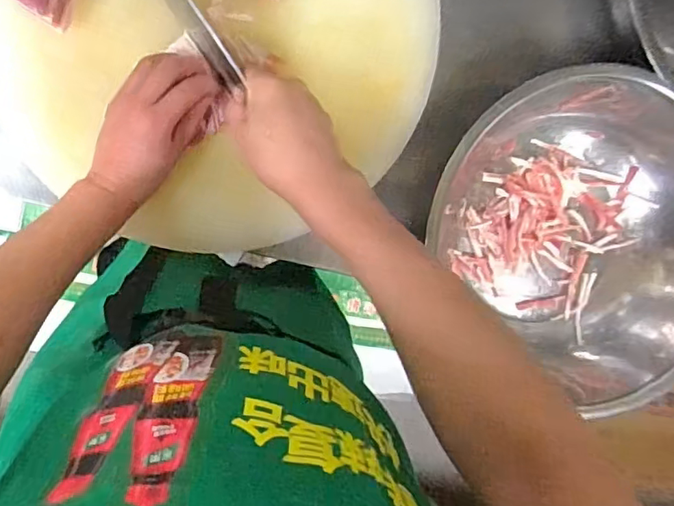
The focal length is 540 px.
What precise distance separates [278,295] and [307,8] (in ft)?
1.05

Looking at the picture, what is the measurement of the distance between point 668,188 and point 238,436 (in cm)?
63.6

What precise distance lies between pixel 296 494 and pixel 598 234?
63.3 centimetres

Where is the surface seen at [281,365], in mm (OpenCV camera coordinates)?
(-37, 71, 356)

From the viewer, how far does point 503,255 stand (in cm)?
69.7

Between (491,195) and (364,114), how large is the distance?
0.745ft

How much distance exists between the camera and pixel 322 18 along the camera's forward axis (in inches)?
20.73

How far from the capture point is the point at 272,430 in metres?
0.30

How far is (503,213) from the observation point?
2.271 feet

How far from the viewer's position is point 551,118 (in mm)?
669

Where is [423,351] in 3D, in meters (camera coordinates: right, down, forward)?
(0.058, 0.067, 0.402)

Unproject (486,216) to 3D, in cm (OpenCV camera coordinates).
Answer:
(17.7, -4.7, 69.0)

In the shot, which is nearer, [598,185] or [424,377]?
[424,377]

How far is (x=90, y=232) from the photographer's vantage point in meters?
0.42

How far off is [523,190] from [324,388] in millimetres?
430

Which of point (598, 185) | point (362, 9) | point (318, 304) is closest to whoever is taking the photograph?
point (362, 9)

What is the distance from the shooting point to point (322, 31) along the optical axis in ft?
1.73

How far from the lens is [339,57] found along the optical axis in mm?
534

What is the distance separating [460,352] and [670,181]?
0.47m

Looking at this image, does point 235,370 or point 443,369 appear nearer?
point 235,370

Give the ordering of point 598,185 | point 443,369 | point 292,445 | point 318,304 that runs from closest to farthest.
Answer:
point 292,445 → point 443,369 → point 318,304 → point 598,185

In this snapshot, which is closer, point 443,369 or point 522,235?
point 443,369

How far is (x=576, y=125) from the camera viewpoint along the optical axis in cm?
68.5
